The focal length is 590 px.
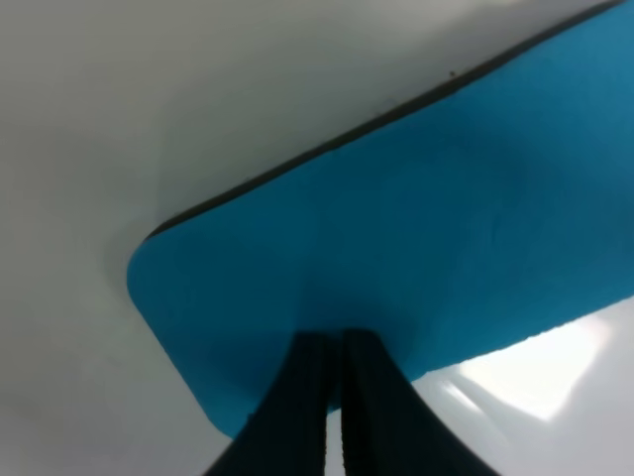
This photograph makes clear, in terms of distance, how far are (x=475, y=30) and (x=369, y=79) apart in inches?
0.82

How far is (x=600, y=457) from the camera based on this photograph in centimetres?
9.8

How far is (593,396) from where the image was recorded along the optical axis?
9.9 centimetres

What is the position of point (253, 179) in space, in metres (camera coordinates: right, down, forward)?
(-0.012, -0.013, 0.121)

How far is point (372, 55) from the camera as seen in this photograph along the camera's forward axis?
4.41 inches

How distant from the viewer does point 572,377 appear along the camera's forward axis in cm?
10.6

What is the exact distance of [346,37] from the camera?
0.112m

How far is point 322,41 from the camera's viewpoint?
0.367ft

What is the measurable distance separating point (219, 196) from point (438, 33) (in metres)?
0.053

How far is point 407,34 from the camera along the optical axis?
0.111 meters

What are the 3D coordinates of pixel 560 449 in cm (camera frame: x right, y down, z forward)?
(4.5, 3.8, 11.1)

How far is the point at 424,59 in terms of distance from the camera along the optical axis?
0.112 m

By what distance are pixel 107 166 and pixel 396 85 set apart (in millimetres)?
60

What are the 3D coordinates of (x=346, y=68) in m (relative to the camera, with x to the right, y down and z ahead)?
(0.006, -0.033, 0.113)

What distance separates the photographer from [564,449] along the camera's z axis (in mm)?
110

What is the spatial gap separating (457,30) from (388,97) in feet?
0.056
